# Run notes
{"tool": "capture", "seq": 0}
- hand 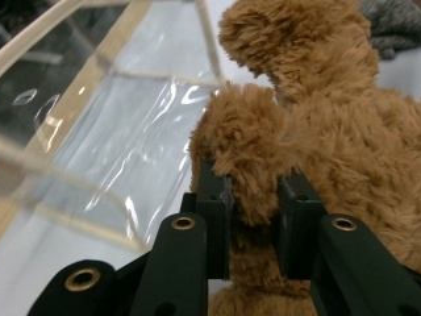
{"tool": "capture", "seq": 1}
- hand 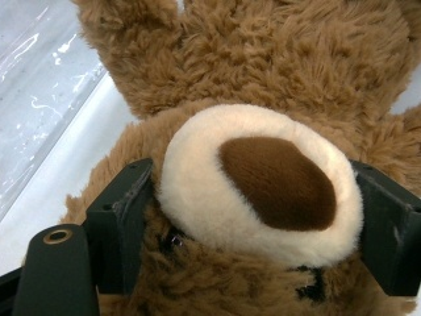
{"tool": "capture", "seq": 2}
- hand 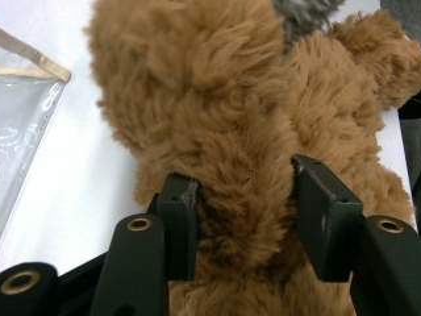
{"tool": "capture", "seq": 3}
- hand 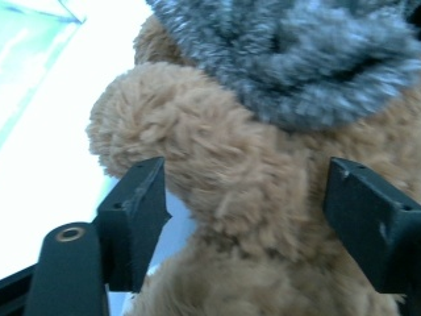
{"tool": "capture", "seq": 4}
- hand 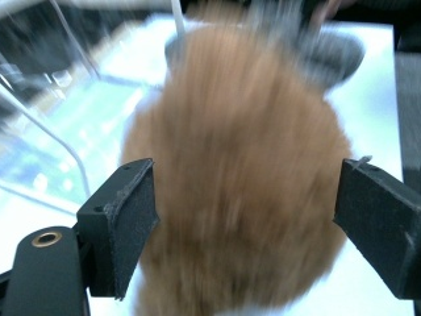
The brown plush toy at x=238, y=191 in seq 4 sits 12.7 centimetres from the camera.
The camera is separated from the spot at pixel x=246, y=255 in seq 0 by 10.1 centimetres.
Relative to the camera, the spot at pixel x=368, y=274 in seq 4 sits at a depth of 24.7 centimetres.
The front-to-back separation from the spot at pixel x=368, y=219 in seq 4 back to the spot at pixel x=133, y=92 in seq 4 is 39.4 centimetres.
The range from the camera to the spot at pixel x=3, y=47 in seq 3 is 27.8 centimetres.
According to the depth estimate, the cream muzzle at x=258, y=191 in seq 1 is 8.2 centimetres from the camera.
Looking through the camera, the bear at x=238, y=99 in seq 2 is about 8.8 centimetres away.
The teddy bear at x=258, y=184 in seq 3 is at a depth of 9.1 centimetres.
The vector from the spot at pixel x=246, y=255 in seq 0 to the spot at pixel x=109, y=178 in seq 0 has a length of 31.0 centimetres.
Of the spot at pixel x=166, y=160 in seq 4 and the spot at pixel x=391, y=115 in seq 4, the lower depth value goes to the spot at pixel x=166, y=160 in seq 4.
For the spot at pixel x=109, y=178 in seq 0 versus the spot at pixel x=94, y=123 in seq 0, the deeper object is the spot at pixel x=94, y=123 in seq 0.
